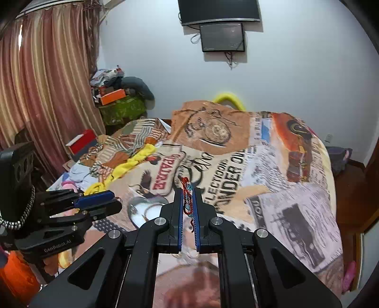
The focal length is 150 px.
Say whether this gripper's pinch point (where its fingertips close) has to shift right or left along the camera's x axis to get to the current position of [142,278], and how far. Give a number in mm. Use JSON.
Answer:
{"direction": "left", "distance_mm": 18}

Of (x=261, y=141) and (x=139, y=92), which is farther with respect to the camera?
(x=139, y=92)

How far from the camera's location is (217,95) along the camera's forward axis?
1.384 m

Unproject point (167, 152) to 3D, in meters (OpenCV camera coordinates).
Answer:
(-0.072, -0.019, 0.608)

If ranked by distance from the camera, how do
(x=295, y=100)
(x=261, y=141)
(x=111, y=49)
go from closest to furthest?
(x=261, y=141)
(x=295, y=100)
(x=111, y=49)

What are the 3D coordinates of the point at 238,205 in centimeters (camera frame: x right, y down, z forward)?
(11.2, 10.1, 27.6)

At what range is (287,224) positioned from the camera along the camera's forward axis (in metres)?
0.232

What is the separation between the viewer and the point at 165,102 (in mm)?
1696

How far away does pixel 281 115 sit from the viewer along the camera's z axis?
0.658m

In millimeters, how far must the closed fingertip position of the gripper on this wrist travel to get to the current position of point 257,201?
222

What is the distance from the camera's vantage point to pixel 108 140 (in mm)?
990

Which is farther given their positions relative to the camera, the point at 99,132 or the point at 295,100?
the point at 99,132

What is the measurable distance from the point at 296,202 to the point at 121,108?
1.678 meters

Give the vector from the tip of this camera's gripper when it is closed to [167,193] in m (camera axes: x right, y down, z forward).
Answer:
(-0.045, 0.061, 0.245)

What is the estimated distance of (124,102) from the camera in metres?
1.470

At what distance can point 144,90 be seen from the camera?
1.541 m

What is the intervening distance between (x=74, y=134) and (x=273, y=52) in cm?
233.4

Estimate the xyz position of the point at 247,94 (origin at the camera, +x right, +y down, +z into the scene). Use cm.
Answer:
(60.7, -60.6, 123.6)

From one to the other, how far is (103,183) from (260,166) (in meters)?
0.704

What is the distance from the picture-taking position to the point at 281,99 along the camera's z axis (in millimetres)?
1091

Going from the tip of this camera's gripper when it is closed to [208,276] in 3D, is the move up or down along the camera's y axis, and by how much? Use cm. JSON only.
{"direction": "down", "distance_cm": 15.0}

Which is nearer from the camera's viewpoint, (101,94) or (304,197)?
(304,197)

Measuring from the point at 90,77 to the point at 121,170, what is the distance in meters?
1.855

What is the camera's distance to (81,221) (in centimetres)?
11.1

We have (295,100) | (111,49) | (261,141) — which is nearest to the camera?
(261,141)

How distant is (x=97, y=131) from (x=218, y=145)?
1.688 metres

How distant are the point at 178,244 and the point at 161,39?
5.725 ft
